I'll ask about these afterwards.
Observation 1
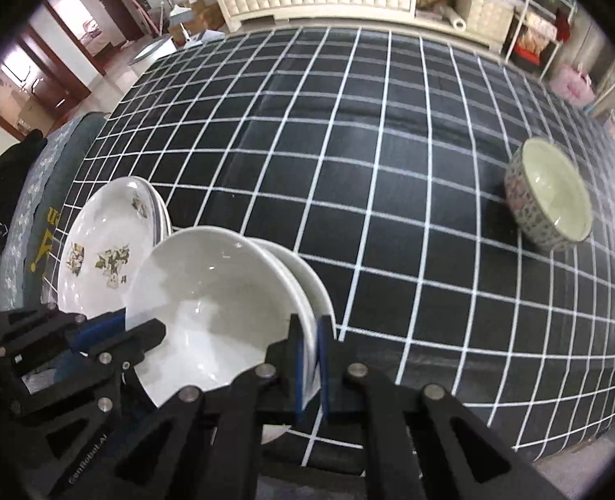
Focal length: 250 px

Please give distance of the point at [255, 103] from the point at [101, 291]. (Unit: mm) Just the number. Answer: 278
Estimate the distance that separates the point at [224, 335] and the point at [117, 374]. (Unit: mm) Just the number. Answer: 78
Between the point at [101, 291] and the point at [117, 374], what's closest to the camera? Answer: point at [117, 374]
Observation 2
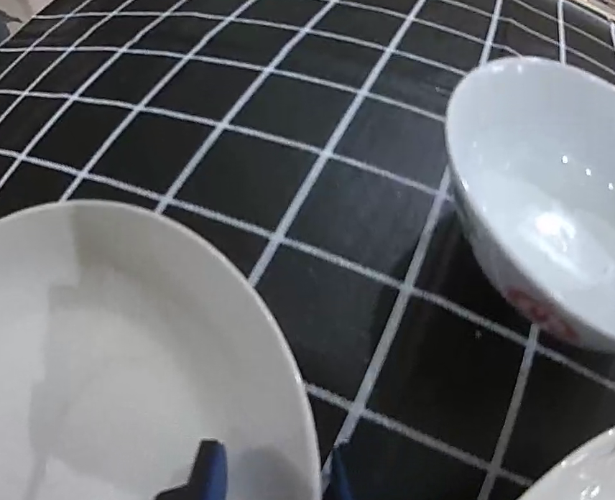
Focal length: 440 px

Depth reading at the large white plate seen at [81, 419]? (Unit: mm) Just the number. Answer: 125
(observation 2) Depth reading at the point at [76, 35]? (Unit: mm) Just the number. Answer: 266
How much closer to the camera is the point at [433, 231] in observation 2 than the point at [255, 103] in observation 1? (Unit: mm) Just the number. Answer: 93
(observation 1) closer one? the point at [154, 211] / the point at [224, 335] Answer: point at [224, 335]
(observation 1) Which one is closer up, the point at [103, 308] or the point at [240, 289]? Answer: point at [240, 289]
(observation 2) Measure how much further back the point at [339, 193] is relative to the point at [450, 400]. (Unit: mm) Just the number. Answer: 43
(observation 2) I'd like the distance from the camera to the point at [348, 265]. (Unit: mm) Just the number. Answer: 160
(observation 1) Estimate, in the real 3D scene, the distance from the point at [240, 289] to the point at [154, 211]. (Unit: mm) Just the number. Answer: 106
